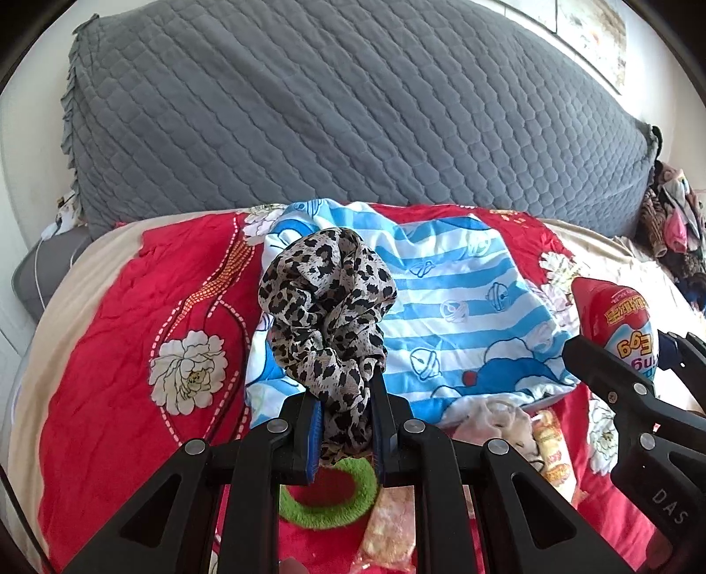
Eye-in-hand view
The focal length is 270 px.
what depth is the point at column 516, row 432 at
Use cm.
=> around 15.3 centimeters
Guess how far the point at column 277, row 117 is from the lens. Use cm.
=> around 41.1 centimeters
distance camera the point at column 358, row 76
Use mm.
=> around 384 millimeters
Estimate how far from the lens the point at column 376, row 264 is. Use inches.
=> around 4.6 inches
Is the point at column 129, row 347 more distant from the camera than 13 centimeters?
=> yes
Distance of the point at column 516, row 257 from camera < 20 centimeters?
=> no
